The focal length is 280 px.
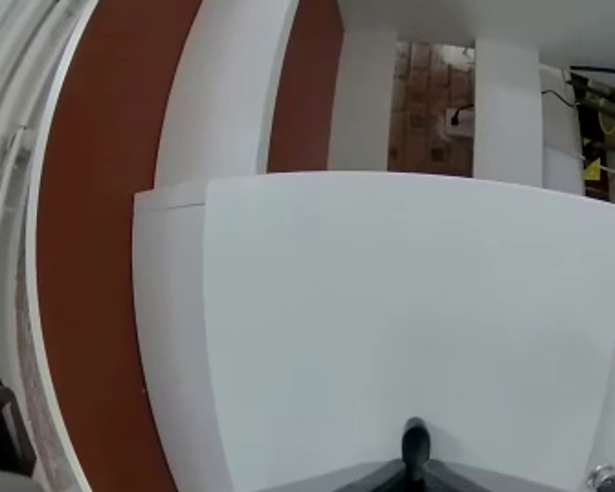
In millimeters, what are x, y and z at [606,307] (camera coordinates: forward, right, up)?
(68, 118, -17)

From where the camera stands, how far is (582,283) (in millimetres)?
73

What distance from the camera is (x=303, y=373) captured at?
0.343ft

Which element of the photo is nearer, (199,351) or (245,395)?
(245,395)

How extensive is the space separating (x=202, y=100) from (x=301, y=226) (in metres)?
0.131

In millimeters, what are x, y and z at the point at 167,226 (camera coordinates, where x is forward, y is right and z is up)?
(172, -81, 13)

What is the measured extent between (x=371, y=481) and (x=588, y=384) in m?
0.101

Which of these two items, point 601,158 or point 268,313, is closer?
point 268,313

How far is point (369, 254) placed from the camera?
0.334 feet

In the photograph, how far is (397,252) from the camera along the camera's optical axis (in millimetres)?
99

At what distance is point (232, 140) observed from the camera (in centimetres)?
17.1

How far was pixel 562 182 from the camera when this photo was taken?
528 millimetres

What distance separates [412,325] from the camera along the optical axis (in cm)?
9.3

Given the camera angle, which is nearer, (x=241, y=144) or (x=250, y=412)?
(x=250, y=412)

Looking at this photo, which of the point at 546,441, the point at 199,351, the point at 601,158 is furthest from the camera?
the point at 601,158

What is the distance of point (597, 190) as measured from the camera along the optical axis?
0.497m

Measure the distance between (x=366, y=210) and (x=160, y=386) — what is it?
16.4 centimetres

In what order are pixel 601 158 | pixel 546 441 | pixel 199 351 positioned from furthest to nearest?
pixel 601 158
pixel 199 351
pixel 546 441

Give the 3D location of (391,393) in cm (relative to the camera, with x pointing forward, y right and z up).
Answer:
(9.2, 2.9, -5.5)

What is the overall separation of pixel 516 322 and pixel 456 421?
4.7cm

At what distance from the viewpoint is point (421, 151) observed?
0.744 metres

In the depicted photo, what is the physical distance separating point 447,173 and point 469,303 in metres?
0.734

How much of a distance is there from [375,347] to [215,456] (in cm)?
13.8
